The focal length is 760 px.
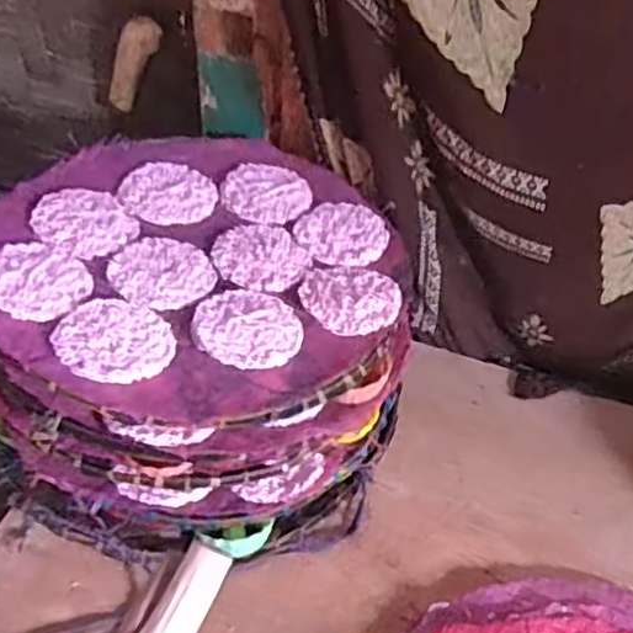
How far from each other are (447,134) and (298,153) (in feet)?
0.57

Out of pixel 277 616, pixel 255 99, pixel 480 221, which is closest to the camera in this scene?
pixel 277 616

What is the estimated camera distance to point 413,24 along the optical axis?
0.62 metres

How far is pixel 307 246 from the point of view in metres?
0.68

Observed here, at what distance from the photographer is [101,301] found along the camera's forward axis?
0.59 metres

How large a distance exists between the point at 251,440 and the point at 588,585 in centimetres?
29.8

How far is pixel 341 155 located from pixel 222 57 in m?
0.15

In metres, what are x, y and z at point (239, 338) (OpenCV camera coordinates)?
(-0.057, 0.018, 0.574)

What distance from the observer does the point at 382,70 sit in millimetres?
653

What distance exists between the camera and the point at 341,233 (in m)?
0.69

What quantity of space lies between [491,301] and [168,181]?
13.06 inches

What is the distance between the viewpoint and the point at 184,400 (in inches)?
20.85

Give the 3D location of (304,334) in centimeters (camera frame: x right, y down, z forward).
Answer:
(-0.8, 1.6, 59.9)

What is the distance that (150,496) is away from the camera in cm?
57.5

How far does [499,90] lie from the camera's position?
24.50 inches

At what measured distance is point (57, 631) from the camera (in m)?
0.54

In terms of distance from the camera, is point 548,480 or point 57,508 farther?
point 548,480

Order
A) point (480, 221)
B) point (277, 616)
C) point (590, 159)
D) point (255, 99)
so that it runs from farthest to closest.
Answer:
point (255, 99), point (480, 221), point (590, 159), point (277, 616)

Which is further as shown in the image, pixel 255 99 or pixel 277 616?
pixel 255 99

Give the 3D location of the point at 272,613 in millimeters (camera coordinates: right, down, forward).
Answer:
(-33, 225, 552)

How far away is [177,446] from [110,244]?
19.6 cm

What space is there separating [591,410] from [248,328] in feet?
1.21

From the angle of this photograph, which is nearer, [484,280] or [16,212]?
[16,212]
